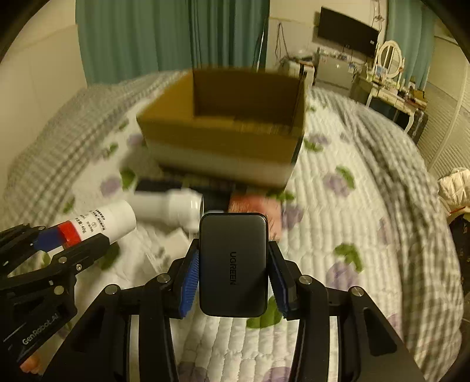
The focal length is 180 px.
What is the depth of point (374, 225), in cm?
20.5
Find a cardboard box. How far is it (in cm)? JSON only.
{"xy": [203, 125], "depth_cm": 18.5}
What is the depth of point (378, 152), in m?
0.285
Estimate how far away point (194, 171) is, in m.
0.263
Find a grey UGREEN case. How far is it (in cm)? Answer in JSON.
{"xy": [232, 240], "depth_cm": 10.3}
